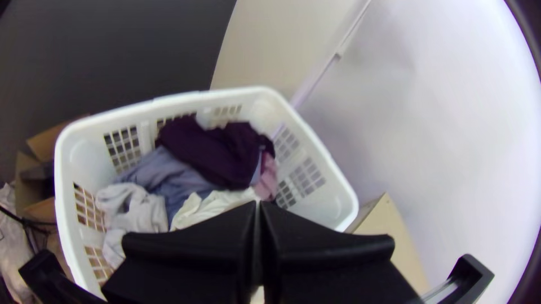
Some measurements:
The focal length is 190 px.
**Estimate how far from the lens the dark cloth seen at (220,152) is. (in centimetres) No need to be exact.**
42 centimetres.

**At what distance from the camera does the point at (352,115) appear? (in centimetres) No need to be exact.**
55 centimetres.

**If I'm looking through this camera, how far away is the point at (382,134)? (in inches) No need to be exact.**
19 inches.

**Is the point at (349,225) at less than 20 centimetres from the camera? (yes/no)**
No.

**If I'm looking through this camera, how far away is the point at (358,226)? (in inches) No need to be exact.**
14 inches.

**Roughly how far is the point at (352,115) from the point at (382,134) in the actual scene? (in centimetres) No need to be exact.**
11 centimetres.

